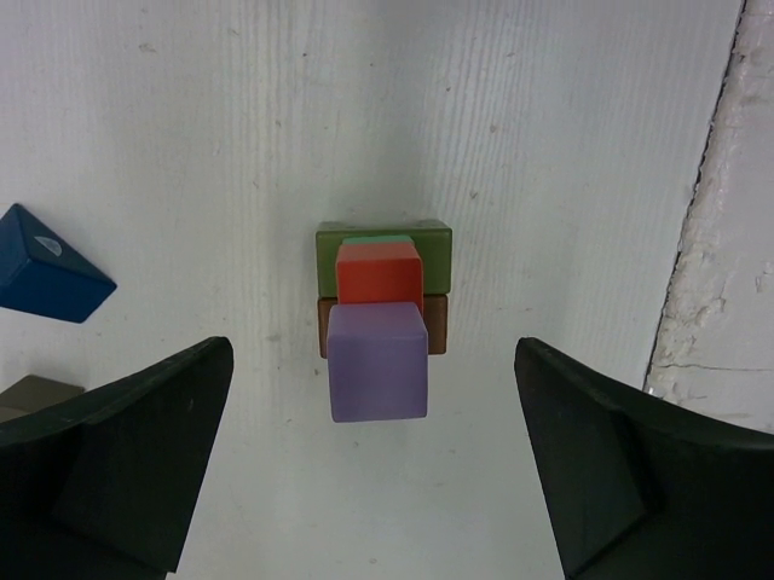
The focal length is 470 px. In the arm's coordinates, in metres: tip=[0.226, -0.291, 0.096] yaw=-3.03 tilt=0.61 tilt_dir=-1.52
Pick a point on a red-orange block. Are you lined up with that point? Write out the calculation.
Red-orange block: pixel (379, 276)
Spot straight below the gripper: (368, 371)
Error right in the image ≈ 0.004 m
Error up in the image ≈ 0.026 m
Image right, in the arm's axes = (cos(yaw), sin(yaw)) = (cos(-3.03), sin(-3.03)) = (-0.994, -0.111)
Image up, in the arm's axes = (-sin(yaw), cos(yaw)) = (0.111, -0.994)
Move = error right * image right + error up * image up = 0.004 * (-0.994, -0.111) + 0.026 * (0.111, -0.994) = (-0.001, -0.026) m
Target = tip + move = (0.226, -0.291) + (-0.001, -0.026) = (0.225, -0.317) m
Length of the move = sqrt((-0.001)^2 + (-0.026)^2) = 0.026 m
Lined up (within 0.02 m)? 0.026 >= 0.02, so no
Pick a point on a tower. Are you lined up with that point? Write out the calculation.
Tower: pixel (377, 360)
Spot straight below the gripper: (368, 371)
Error right in the image ≈ 0.002 m
Error up in the image ≈ 0.004 m
Image right, in the arm's axes = (cos(yaw), sin(yaw)) = (cos(-3.03), sin(-3.03)) = (-0.994, -0.111)
Image up, in the arm's axes = (-sin(yaw), cos(yaw)) = (0.111, -0.994)
Move = error right * image right + error up * image up = 0.002 * (-0.994, -0.111) + 0.004 * (0.111, -0.994) = (-0.002, -0.004) m
Target = tip + move = (0.226, -0.291) + (-0.002, -0.004) = (0.224, -0.295) m
Length of the move = sqrt((-0.002)^2 + (-0.004)^2) = 0.004 m
Lined up (within 0.02 m)? 0.004 < 0.02, so yes
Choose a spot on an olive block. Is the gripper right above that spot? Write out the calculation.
Olive block: pixel (34, 392)
Spot straight below the gripper: (368, 371)
Error right in the image ≈ -0.165 m
Error up in the image ≈ -0.045 m
Image right, in the arm's axes = (cos(yaw), sin(yaw)) = (cos(-3.03), sin(-3.03)) = (-0.994, -0.111)
Image up, in the arm's axes = (-sin(yaw), cos(yaw)) = (0.111, -0.994)
Move = error right * image right + error up * image up = -0.165 * (-0.994, -0.111) + (-0.045) * (0.111, -0.994) = (0.159, 0.063) m
Target = tip + move = (0.226, -0.291) + (0.159, 0.063) = (0.385, -0.228) m
Length of the move = sqrt(0.159^2 + 0.063^2) = 0.171 m
Lined up (within 0.02 m)? 0.171 >= 0.02, so no
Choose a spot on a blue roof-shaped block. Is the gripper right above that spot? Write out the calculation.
Blue roof-shaped block: pixel (48, 280)
Spot straight below the gripper: (368, 371)
Error right in the image ≈ -0.142 m
Error up in the image ≈ 0.014 m
Image right, in the arm's axes = (cos(yaw), sin(yaw)) = (cos(-3.03), sin(-3.03)) = (-0.994, -0.111)
Image up, in the arm's axes = (-sin(yaw), cos(yaw)) = (0.111, -0.994)
Move = error right * image right + error up * image up = -0.142 * (-0.994, -0.111) + 0.014 * (0.111, -0.994) = (0.143, 0.002) m
Target = tip + move = (0.226, -0.291) + (0.143, 0.002) = (0.369, -0.289) m
Length of the move = sqrt(0.143^2 + 0.002^2) = 0.143 m
Lined up (within 0.02 m)? 0.143 >= 0.02, so no
